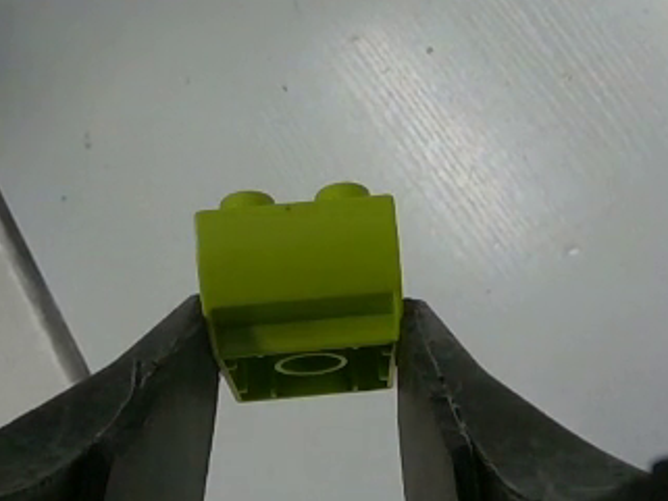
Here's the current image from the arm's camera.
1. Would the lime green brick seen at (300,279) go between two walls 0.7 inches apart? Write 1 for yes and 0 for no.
0
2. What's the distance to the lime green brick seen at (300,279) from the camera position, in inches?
5 inches
